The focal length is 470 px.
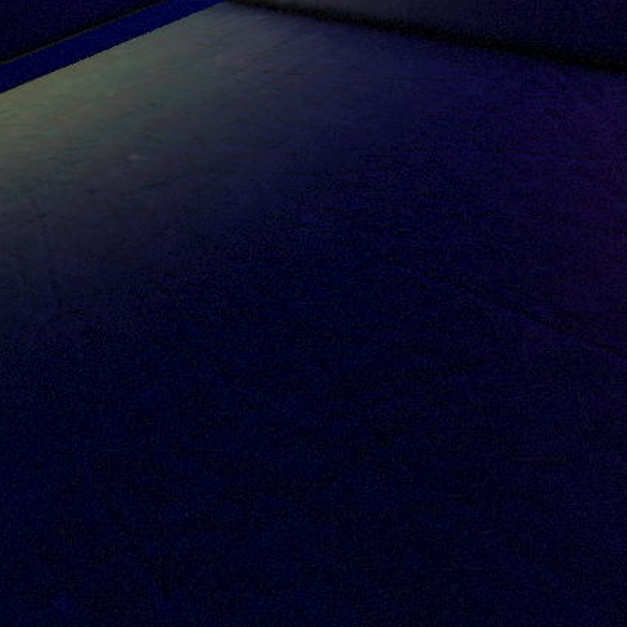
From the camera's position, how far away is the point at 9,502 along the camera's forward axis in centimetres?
116

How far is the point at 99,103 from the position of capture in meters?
2.79

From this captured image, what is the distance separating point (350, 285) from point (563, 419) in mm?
708

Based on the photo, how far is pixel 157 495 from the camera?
1.12 m

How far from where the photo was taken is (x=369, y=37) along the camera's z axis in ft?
9.58

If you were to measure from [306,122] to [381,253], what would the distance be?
1.04m

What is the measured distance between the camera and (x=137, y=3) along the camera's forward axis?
220 cm

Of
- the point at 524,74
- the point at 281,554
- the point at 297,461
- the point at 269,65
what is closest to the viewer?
the point at 281,554

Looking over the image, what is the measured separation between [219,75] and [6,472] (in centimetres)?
245

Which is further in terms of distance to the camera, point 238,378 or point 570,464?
point 238,378

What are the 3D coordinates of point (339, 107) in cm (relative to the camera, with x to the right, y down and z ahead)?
(13, -102, 234)

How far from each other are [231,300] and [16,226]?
1.14 meters

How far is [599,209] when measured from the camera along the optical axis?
159 cm

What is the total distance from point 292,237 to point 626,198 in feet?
3.80

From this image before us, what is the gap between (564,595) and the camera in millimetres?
878

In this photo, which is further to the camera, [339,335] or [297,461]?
[339,335]

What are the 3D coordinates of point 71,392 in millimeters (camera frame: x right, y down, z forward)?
(-703, 231, 1369)

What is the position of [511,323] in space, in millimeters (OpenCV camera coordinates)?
(559, 30, 1318)

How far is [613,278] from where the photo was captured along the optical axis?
54.3 inches

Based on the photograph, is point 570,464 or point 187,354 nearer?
point 570,464

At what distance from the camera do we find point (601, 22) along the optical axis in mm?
2250

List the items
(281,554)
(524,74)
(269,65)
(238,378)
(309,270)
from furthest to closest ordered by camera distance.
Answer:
1. (269,65)
2. (524,74)
3. (309,270)
4. (238,378)
5. (281,554)

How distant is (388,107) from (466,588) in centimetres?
205
